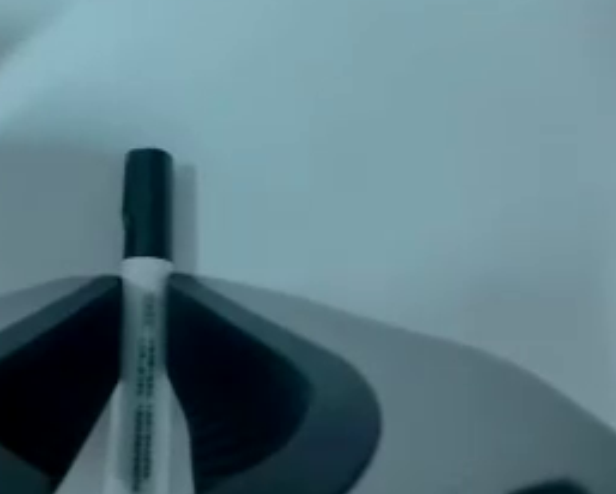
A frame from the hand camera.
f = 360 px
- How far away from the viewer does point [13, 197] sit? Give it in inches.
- around 4.2 in
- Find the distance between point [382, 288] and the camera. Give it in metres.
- around 0.133 m
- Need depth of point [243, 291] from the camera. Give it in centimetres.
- around 12.2 cm
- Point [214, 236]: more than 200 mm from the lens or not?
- no
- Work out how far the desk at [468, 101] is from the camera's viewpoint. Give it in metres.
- around 0.170 m
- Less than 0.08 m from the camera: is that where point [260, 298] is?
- no
